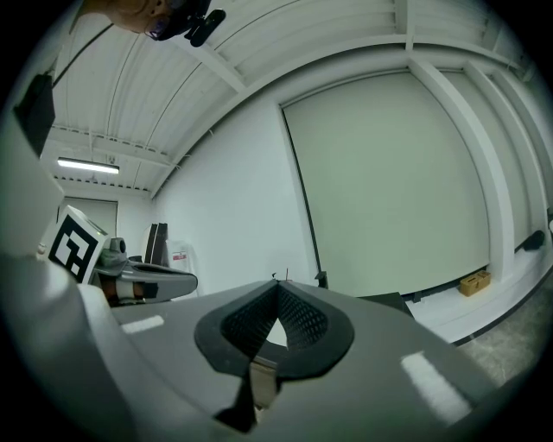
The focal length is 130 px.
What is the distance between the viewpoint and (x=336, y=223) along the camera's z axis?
0.908m

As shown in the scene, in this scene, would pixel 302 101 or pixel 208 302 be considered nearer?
pixel 208 302

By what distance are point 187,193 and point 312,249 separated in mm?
1778

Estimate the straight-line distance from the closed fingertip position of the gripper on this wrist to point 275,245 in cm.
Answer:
84.9

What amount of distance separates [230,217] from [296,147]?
883mm

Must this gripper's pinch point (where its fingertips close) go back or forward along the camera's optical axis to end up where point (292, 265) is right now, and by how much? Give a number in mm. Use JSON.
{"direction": "forward", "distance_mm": 766}

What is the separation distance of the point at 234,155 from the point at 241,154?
0.095 meters

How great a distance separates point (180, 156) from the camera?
1.641 meters

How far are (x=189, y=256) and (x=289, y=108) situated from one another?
2136mm

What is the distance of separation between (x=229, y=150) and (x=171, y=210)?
163.2cm

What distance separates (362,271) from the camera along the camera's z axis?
804 millimetres

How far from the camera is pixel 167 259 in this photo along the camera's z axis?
183.7 cm

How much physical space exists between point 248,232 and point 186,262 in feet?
3.634

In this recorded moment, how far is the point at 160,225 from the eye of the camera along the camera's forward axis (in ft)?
6.142

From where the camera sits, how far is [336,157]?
0.903m

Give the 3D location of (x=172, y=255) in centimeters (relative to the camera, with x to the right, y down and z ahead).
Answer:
(-132.3, 45.9, 128.6)

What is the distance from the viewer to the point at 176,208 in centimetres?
177.2

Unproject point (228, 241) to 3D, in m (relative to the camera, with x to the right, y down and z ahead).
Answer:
(-0.490, 0.215, 1.167)

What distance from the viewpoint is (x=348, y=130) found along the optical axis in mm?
846

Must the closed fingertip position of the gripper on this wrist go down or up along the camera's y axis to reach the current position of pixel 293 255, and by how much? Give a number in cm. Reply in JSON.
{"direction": "down", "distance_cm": 20.6}

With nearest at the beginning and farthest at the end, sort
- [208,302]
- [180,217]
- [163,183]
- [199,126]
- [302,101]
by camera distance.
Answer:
[208,302] → [302,101] → [199,126] → [180,217] → [163,183]

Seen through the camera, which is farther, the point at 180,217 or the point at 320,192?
the point at 180,217

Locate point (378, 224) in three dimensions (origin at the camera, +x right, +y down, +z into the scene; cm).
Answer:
(67.6, 3.7, 76.3)

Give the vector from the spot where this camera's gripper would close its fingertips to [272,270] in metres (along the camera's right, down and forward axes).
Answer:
(-0.051, 0.344, 0.839)

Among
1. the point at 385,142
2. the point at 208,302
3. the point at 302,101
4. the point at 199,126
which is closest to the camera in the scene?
the point at 208,302

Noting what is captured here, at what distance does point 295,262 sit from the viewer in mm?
865

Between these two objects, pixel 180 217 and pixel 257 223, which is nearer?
pixel 257 223
